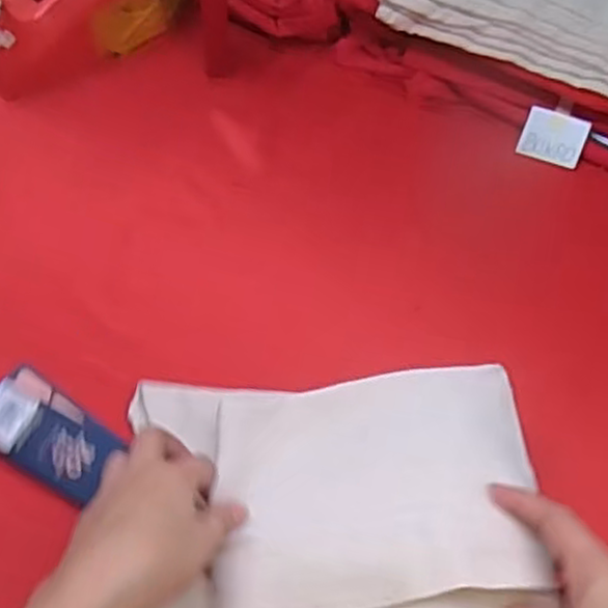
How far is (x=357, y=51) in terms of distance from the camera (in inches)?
30.14

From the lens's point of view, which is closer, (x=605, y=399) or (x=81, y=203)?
(x=605, y=399)

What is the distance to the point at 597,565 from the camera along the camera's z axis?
361 mm

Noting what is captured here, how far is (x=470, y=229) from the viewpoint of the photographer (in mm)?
650

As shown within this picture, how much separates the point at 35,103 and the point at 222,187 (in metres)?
0.214

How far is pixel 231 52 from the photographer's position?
0.755m

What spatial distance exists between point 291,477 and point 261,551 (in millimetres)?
50

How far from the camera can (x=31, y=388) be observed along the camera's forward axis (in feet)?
1.629

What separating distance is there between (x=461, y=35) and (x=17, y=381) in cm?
46.7

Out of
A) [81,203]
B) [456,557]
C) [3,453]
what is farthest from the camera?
[81,203]

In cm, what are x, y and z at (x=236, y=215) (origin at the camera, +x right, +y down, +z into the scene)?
(-5.7, -7.4, 63.5)

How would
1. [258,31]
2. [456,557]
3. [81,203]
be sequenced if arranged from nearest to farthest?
[456,557], [81,203], [258,31]

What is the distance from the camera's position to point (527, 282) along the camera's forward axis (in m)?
0.621

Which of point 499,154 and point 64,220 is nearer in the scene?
point 64,220

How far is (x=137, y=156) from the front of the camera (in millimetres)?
663

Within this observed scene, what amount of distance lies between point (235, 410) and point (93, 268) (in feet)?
0.609

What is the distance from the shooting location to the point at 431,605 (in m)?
0.397

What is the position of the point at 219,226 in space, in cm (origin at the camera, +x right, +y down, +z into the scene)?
(-7.0, -6.3, 62.8)

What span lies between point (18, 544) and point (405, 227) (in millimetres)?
386

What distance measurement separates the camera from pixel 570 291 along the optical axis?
0.617m

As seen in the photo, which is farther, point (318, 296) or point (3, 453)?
point (318, 296)

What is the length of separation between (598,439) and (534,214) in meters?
0.211

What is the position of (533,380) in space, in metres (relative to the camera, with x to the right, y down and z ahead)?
(0.171, 0.057, 0.573)
